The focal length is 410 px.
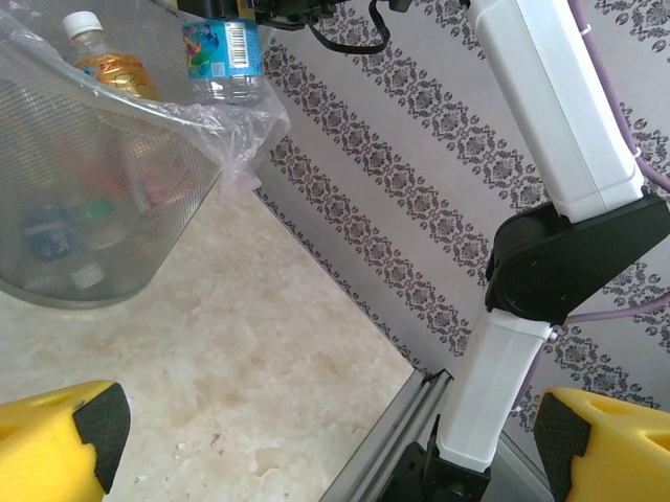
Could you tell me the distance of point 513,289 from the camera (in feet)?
1.062

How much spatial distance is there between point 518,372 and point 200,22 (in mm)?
414

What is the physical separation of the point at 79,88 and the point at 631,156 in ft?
1.237

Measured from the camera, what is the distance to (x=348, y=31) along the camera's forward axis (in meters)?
0.747

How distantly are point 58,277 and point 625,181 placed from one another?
0.501 m

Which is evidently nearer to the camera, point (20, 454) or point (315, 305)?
point (20, 454)

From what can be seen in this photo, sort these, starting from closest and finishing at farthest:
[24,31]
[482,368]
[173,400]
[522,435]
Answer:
[24,31] → [482,368] → [173,400] → [522,435]

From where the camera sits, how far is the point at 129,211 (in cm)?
36.7

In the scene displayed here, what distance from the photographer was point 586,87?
271 millimetres

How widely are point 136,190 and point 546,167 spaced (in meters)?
0.327

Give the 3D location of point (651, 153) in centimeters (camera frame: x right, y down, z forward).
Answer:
(44.6, -14.0, 56.1)

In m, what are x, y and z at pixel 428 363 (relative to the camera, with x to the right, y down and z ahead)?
(0.198, 0.214, 0.807)

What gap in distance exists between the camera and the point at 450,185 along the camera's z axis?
714 mm

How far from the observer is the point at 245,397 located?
502 mm

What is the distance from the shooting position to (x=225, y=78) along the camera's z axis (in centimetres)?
36.2

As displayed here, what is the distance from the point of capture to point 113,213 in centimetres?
36.4

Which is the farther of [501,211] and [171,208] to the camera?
[501,211]

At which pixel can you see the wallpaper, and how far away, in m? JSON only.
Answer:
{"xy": [398, 178], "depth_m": 0.760}
